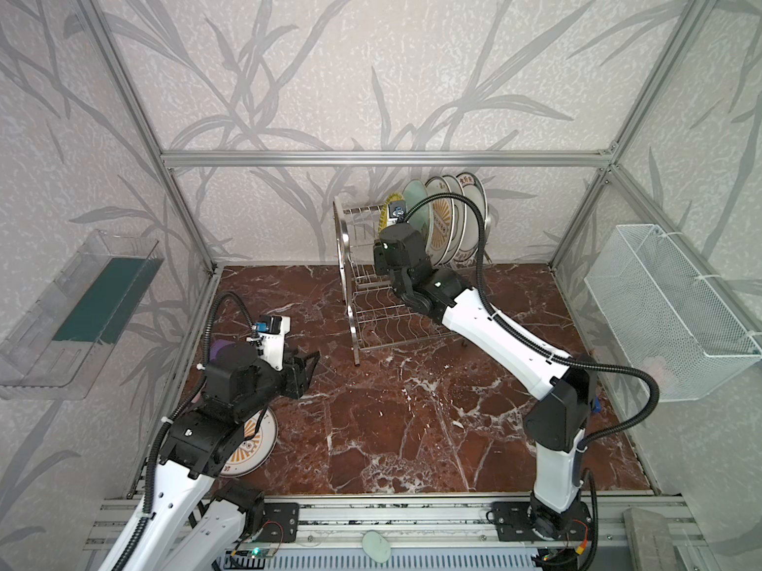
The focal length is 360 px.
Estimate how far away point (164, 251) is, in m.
1.030
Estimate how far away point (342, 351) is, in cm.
103.3
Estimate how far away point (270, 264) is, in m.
1.249
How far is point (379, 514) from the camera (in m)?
0.773
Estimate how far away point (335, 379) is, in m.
0.969
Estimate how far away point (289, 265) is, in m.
1.241
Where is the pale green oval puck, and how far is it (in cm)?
(373, 542), 71.4 cm
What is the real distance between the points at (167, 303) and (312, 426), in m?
0.549
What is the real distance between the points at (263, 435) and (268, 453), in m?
0.051
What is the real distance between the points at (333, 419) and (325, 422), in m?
0.021
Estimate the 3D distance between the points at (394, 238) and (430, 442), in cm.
53.4
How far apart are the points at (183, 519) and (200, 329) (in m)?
0.723
